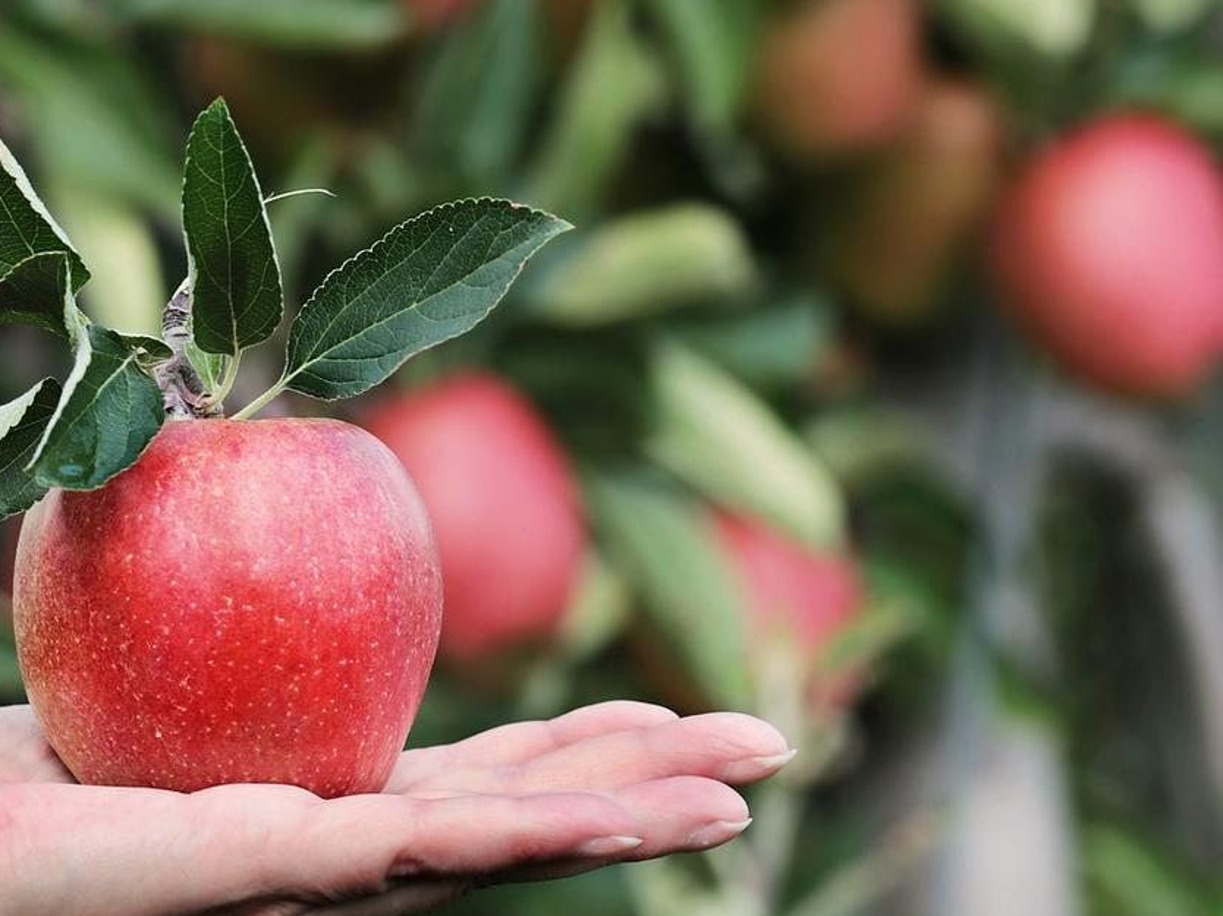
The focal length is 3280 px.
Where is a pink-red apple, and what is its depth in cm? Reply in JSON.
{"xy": [232, 613], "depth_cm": 55.7}
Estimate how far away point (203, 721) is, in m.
0.561
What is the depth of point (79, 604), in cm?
56.1
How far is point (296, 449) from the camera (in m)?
0.565
